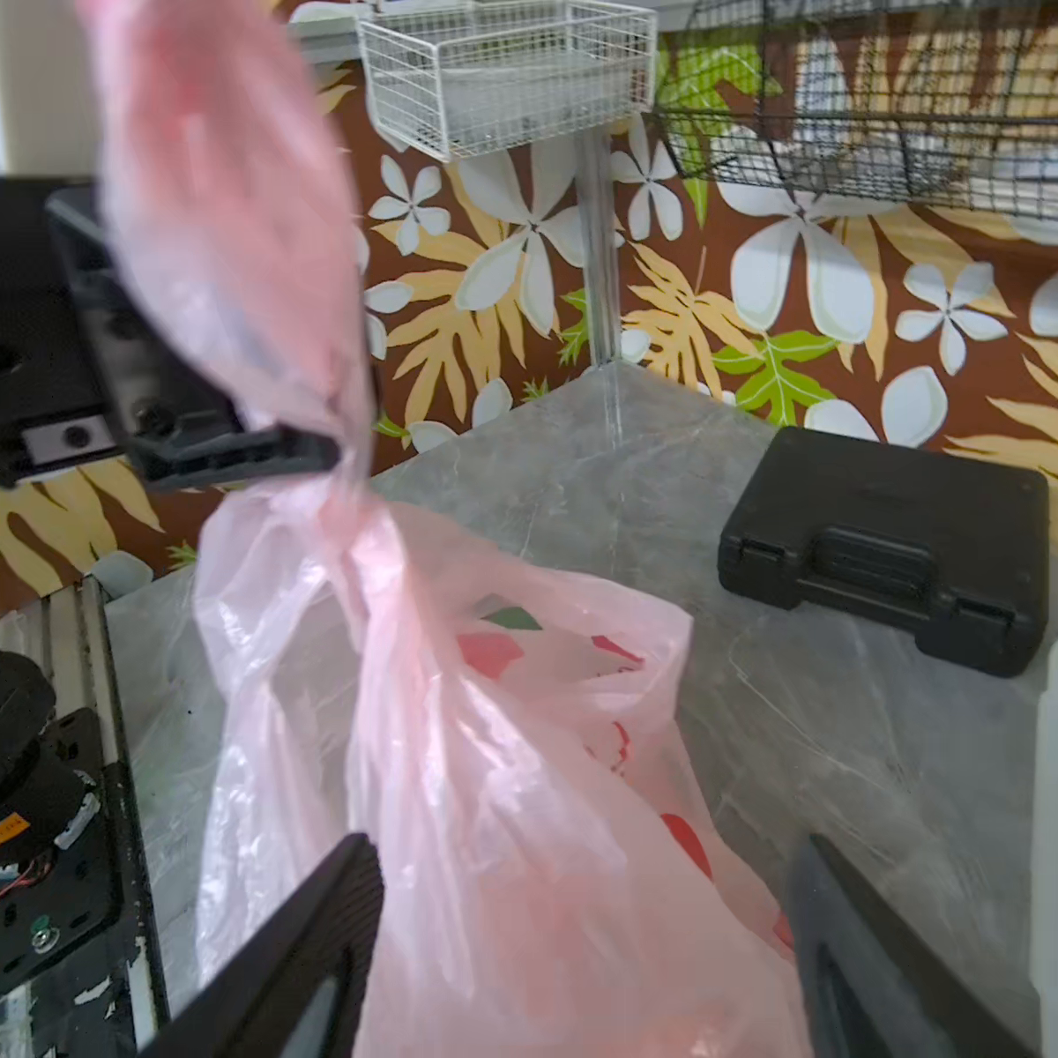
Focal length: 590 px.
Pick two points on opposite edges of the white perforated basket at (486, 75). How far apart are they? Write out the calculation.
True size ≈ 29.5 cm
Opposite edges: (366, 80), (652, 80)
Size in pixels = 652 − 366 = 286 px
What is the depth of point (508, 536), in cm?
62.8
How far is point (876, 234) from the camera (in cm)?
57.2
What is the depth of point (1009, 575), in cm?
42.8
